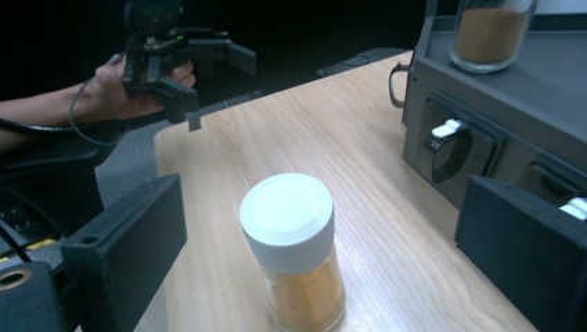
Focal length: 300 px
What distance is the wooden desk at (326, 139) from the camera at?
About 0.504 m.
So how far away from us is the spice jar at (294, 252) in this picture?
0.189 m from the camera.
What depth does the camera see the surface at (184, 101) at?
Approximately 0.305 m.
